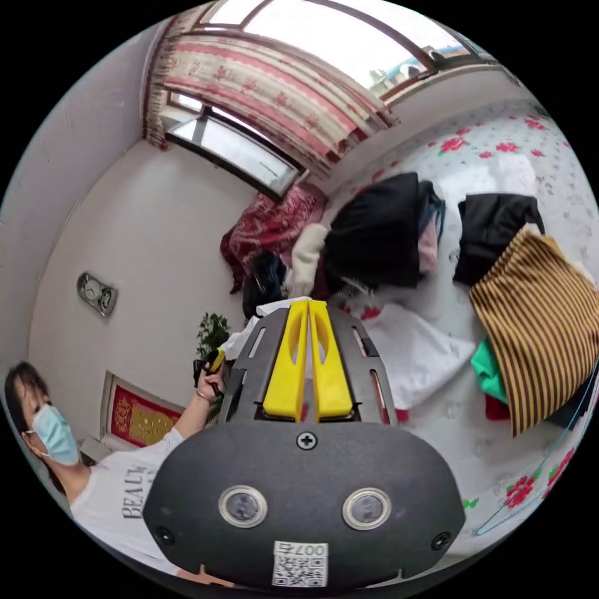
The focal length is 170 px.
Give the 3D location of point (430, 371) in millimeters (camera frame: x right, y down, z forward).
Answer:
(246, 125, 265)

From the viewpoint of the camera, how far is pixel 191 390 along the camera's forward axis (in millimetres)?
1149

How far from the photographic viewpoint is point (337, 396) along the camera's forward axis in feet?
0.201

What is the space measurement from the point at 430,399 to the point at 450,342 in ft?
0.374

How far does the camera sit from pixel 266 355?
0.078 meters

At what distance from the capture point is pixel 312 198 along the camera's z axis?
116.8 centimetres

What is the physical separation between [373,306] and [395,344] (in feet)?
0.479

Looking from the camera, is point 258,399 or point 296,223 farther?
point 296,223

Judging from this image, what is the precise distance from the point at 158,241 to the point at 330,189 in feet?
4.407

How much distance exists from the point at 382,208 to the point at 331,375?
0.337 m

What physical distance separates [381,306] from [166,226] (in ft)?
4.862

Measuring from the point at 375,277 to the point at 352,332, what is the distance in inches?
12.45

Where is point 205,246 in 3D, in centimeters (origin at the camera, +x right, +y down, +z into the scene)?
(-75.6, -46.9, 122.9)

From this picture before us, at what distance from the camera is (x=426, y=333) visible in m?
0.309

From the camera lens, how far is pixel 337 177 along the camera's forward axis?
102.3cm

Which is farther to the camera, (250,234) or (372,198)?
(250,234)

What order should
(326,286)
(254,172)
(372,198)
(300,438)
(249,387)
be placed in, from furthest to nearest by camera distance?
(254,172), (326,286), (372,198), (249,387), (300,438)

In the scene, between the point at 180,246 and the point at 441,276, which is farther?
the point at 180,246

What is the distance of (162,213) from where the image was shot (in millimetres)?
983

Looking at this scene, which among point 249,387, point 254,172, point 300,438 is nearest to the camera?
point 300,438

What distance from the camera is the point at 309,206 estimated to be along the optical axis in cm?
114.7

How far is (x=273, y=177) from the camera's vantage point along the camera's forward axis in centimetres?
109.7

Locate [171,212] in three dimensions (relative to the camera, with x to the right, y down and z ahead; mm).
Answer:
(-997, -717, 1026)
